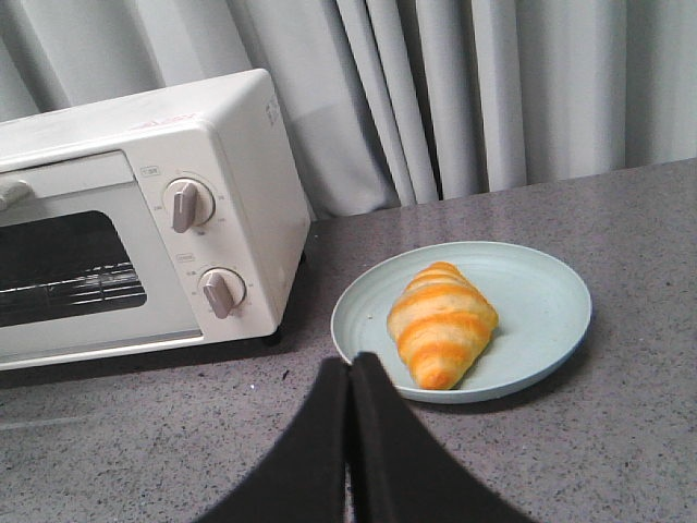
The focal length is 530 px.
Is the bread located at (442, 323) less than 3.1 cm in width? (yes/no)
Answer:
no
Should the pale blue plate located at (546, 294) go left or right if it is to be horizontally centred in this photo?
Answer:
left
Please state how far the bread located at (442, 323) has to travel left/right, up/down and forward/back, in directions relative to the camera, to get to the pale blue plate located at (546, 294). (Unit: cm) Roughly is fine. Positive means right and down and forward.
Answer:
+9, -2, +6
